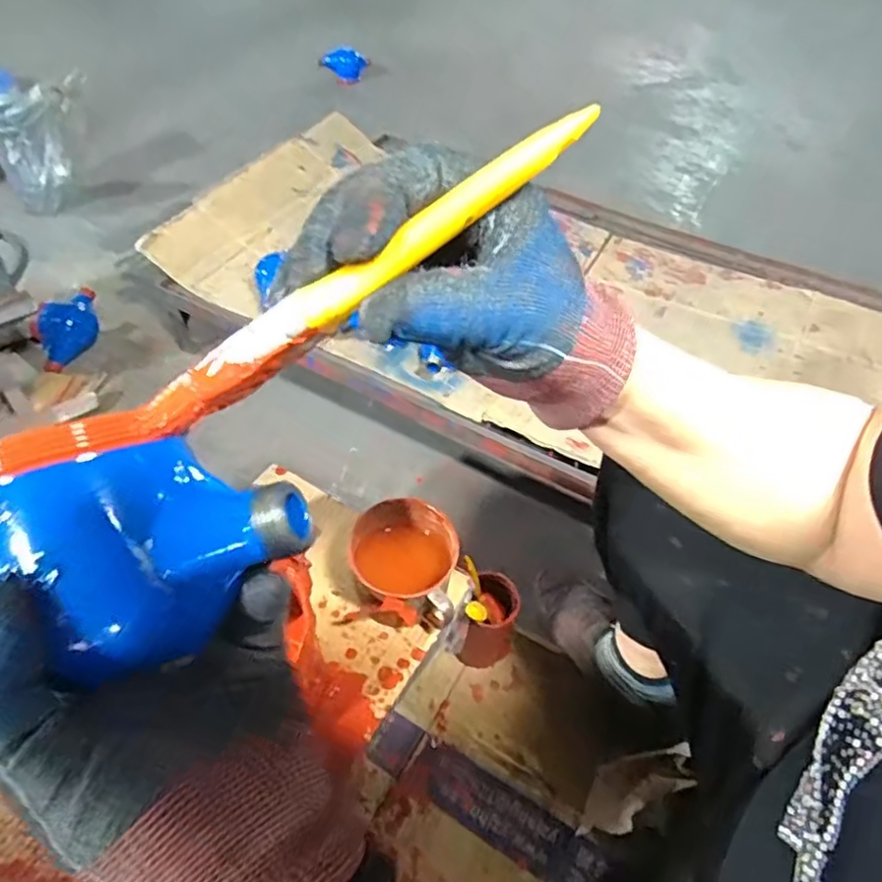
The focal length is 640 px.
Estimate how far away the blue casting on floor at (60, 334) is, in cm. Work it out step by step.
Edge pixels: (32, 339), (96, 315)
True size parallel to the image plane ≈ 12.2 cm
Size in the image = √((96 - 32)² + (339 - 315)²) = 68 px
Depth = focal length · true size / size in the image = 640 · 12.2 / 68 = 114.8 cm
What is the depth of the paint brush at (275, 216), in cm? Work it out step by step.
Edge pixels: (192, 201), (498, 398)
True size parallel to the image plane ≈ 11.9 cm
Size in the image = √((498 - 192)² + (398 - 201)²) = 364 px
Depth = focal length · true size / size in the image = 640 · 11.9 / 364 = 20.9 cm
